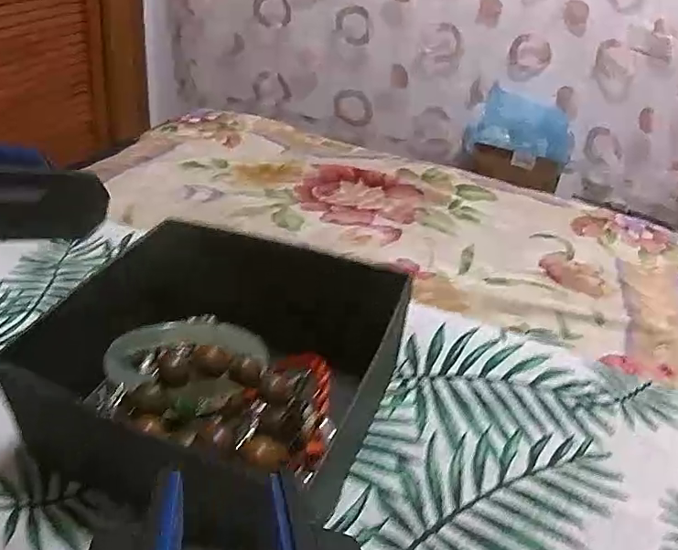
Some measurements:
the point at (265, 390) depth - 8.1 in
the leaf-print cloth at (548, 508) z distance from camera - 8.3 in
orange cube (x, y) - Can't see any orange cube
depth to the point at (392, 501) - 8.3 in
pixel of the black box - (348, 316)
